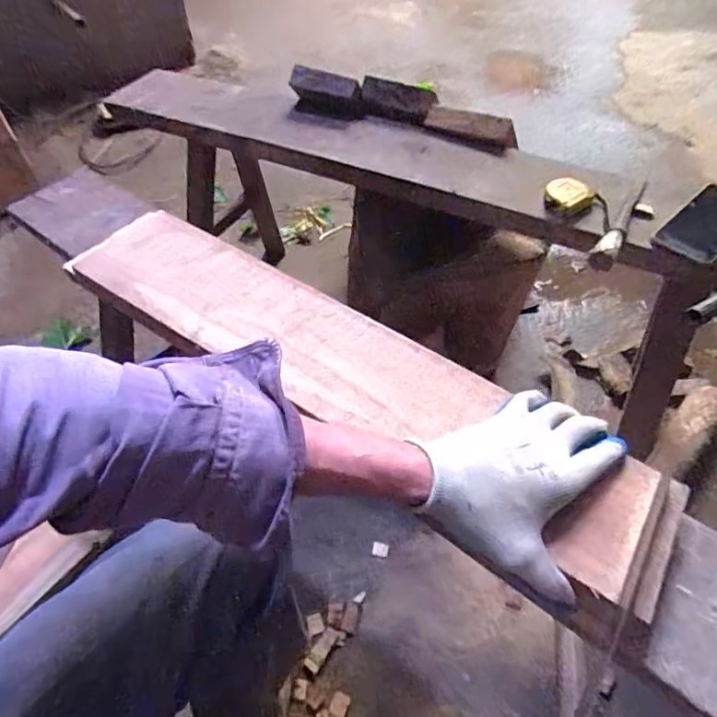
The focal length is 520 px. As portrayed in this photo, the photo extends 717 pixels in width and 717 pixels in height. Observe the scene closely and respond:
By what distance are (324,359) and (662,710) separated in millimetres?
663

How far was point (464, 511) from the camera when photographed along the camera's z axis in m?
0.354

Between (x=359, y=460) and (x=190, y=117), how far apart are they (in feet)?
2.683

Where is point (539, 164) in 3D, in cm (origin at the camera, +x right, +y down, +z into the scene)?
(25.8, -27.7, 74.0)

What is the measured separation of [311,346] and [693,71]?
89.57 inches

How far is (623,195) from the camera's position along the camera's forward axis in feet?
2.314

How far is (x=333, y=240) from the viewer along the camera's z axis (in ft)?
4.722

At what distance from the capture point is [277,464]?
1.029ft

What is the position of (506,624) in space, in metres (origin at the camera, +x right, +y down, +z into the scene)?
(0.225, 0.404, 0.789)

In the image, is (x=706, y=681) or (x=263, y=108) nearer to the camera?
(x=706, y=681)

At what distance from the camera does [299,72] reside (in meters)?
0.887

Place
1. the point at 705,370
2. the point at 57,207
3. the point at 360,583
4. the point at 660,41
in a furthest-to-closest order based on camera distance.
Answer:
the point at 660,41 > the point at 705,370 > the point at 360,583 > the point at 57,207

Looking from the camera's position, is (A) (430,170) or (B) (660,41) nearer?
(A) (430,170)

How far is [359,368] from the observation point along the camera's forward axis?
19.59 inches

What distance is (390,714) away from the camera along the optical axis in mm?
729

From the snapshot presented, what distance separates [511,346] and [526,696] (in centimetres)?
69.8

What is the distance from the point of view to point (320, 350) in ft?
1.667

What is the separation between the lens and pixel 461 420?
0.457 meters

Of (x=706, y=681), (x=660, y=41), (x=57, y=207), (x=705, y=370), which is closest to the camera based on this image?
(x=706, y=681)

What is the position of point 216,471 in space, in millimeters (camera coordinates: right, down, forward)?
(-83, 66, 304)

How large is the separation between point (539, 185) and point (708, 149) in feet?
4.642

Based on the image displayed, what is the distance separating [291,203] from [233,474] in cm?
129.7

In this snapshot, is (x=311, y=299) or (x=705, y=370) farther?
(x=705, y=370)
